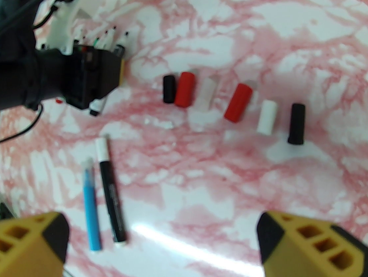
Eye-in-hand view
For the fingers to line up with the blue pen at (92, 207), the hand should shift 9.7 cm left.
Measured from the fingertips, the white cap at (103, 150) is 20.2 cm away.
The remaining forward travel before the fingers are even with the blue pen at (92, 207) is 12.9 cm.
